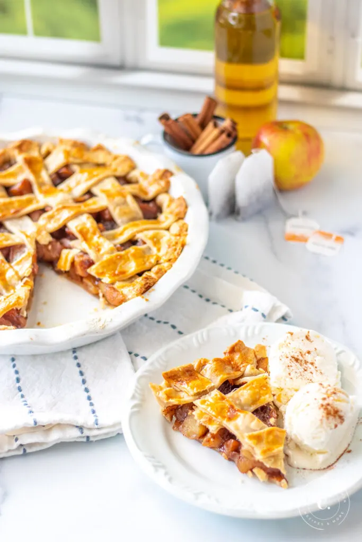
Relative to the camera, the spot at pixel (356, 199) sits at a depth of 107.1cm.
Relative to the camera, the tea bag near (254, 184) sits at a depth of 102.4cm.
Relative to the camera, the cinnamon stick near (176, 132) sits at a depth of 105.6cm.
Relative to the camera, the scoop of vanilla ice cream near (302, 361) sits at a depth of 82.1cm.
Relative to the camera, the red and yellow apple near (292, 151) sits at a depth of 104.3cm.
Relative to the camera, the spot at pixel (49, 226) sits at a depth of 99.2cm.
